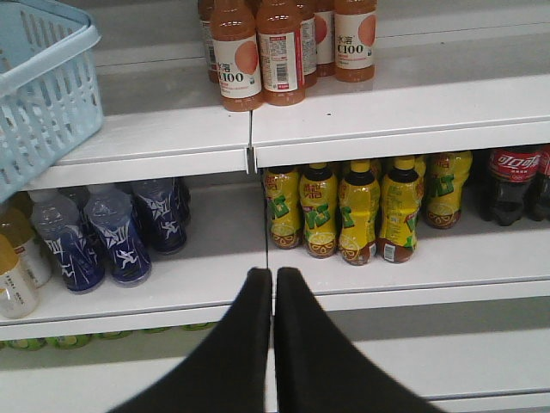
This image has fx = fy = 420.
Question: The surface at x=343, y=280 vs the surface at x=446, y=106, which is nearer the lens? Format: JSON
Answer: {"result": "surface at x=446, y=106"}

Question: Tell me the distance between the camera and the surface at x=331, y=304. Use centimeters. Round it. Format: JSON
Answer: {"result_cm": 72}

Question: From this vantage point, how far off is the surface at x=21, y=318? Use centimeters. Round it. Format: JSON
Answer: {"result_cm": 73}

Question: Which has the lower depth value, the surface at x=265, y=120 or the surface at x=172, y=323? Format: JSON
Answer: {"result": "surface at x=265, y=120"}

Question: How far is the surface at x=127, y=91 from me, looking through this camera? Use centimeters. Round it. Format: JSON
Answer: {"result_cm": 75}

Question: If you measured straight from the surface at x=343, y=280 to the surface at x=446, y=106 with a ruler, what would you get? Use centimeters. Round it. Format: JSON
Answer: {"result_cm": 33}

